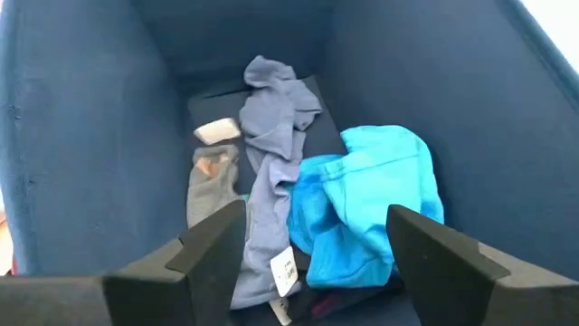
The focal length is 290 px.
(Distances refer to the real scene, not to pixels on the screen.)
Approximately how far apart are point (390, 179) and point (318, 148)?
18.4 cm

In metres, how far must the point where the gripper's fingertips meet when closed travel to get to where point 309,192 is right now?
0.177

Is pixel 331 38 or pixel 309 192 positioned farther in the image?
pixel 331 38

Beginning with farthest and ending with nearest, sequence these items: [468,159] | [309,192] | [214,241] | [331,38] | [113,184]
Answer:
[331,38] > [309,192] > [468,159] > [113,184] > [214,241]

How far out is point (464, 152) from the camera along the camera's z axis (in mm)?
235

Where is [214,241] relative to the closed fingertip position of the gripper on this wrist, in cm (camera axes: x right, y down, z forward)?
(-2.9, 0.0, -3.7)

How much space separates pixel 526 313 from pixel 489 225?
215mm

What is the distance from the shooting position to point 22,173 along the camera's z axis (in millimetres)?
127

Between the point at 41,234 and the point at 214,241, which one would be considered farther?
the point at 41,234

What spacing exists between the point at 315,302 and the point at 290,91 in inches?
10.46

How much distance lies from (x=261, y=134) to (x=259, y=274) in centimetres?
16.4

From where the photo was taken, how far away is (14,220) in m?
0.119

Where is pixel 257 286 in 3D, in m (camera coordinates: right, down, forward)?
(-0.031, 0.109, 0.265)

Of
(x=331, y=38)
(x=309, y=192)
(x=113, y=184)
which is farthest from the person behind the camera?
(x=331, y=38)

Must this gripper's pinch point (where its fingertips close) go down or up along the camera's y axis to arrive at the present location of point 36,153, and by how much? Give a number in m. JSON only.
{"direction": "up", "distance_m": 0.024}

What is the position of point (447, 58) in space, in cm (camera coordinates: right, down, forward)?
(12.0, -8.2, 22.4)

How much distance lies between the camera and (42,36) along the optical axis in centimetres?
15.6

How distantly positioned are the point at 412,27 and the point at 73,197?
10.61 inches

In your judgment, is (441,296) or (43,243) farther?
(43,243)

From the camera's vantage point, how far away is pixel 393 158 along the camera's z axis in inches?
9.53

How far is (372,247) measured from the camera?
0.232 metres

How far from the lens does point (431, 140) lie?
0.863 feet

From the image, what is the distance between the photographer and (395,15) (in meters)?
0.259

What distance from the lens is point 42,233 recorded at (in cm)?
12.8

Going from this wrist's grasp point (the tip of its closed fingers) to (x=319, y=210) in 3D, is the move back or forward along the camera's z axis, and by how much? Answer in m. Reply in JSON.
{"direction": "forward", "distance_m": 0.163}

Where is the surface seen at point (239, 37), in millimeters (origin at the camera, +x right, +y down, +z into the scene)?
(-62, -151, 347)

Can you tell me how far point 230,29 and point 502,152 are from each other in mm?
292
